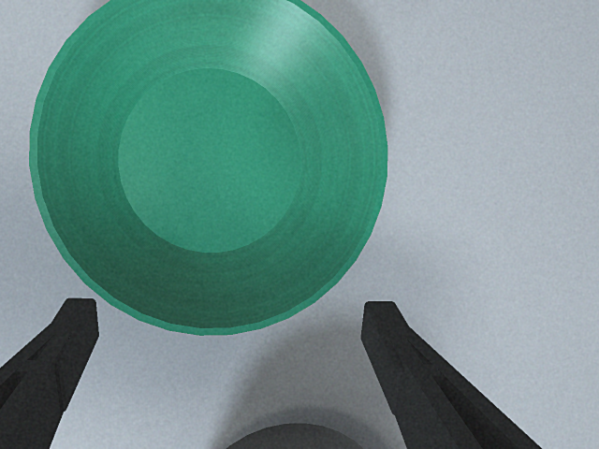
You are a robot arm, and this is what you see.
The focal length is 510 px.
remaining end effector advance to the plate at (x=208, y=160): 11 cm
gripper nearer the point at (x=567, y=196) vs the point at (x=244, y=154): The point at (x=244, y=154)
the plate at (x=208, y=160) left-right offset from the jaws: 1 cm left
